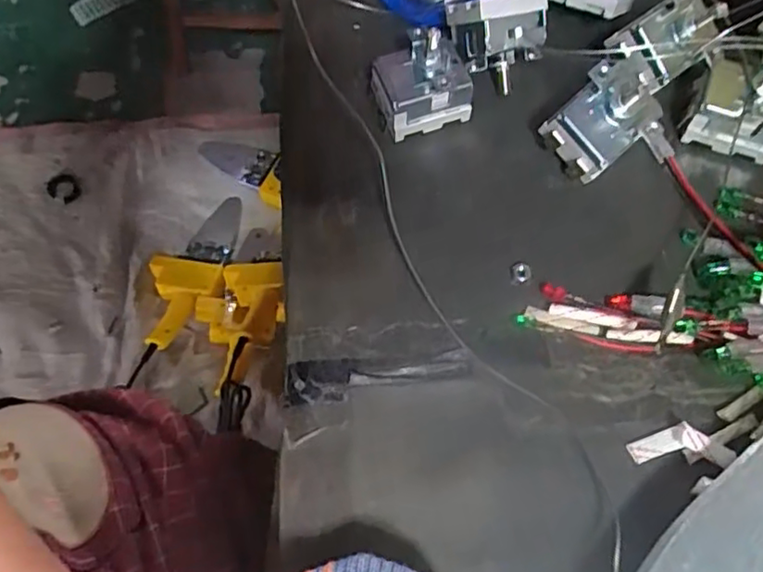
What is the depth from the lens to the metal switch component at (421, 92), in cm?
27.1
